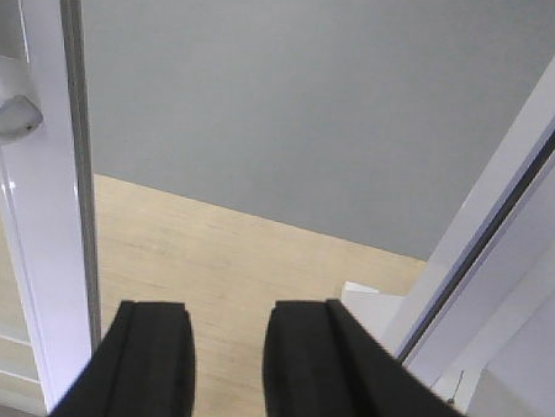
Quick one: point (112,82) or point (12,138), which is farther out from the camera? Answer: Point (112,82) is the more distant one.
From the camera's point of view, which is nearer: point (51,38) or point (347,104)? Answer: Pretty sure it's point (51,38).
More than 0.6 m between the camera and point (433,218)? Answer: yes
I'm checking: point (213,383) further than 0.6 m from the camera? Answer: yes
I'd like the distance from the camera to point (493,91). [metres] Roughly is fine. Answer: The camera is 1.9 m from point (493,91).
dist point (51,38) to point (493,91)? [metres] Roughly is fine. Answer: Somewhere around 1.7 m.
